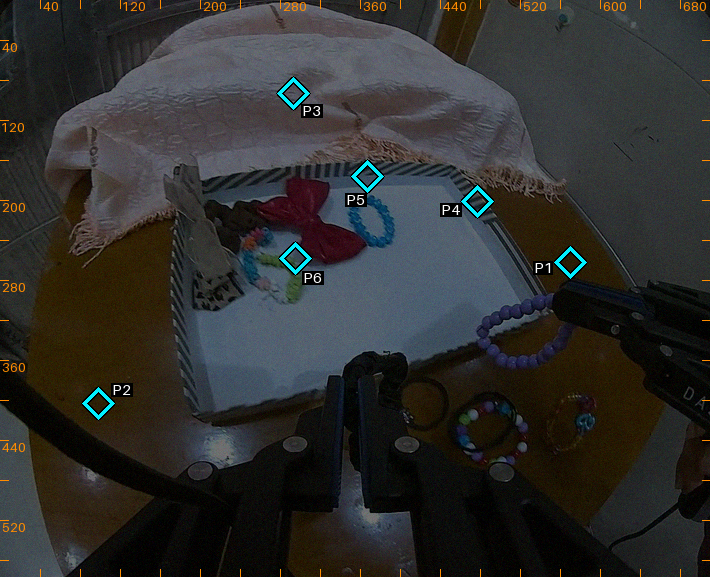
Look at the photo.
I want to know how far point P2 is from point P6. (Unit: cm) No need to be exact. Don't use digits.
Twenty-two centimetres
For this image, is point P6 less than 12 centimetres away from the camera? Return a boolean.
False
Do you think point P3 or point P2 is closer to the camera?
Point P2
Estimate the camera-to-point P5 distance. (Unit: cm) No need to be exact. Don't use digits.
Thirty-four centimetres
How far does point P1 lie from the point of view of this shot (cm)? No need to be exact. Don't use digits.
Thirty-seven centimetres
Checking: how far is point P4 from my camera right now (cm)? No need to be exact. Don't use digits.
Thirty-four centimetres
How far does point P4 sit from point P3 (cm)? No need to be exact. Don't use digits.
Twenty-six centimetres
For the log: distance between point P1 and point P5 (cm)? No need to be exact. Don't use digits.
Thirty-two centimetres
